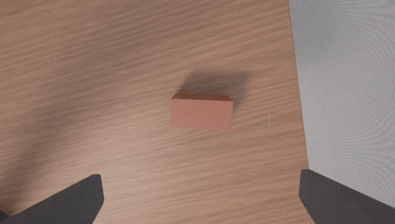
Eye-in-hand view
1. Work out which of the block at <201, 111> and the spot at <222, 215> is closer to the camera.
the block at <201, 111>
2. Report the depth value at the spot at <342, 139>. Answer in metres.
~1.198 m
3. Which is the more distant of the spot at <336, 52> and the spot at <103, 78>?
the spot at <336, 52>
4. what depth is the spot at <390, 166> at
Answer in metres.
~1.233 m
